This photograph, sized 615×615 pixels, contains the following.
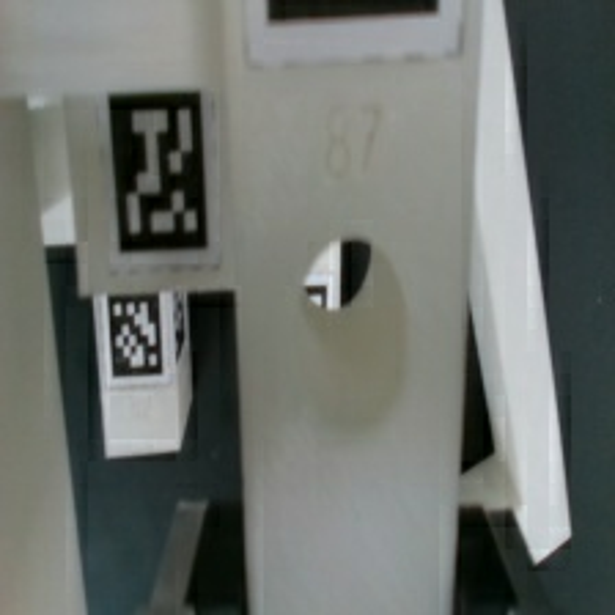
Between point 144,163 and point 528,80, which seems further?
point 528,80

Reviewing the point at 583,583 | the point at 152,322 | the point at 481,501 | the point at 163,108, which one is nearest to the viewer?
the point at 163,108

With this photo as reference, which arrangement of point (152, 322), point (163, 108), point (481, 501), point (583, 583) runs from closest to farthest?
point (163, 108), point (152, 322), point (481, 501), point (583, 583)

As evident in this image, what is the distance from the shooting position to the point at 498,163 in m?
0.172

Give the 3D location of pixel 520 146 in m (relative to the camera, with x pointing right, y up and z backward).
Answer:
(0.082, 0.034, -0.171)

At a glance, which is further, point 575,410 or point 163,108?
point 575,410

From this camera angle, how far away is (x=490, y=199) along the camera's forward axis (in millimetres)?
174

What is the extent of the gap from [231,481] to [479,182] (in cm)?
14.2

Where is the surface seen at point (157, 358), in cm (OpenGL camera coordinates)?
(-6.6, -1.3, -18.5)

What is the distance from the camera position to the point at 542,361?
0.188 meters

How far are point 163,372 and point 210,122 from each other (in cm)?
10.9

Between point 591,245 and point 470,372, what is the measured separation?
67 mm

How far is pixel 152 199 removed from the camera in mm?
96

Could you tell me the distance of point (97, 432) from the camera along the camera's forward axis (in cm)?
21.3

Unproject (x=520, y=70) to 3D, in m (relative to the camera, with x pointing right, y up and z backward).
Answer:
(0.094, 0.059, -0.196)

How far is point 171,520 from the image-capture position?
0.733 feet

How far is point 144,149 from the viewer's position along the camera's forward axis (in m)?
0.094

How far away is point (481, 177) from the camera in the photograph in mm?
172

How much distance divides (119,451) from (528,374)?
0.179m

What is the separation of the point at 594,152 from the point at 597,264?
0.032m

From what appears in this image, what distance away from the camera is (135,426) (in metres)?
0.188

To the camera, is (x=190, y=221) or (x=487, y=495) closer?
(x=190, y=221)

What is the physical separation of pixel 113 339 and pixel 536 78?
0.197 m
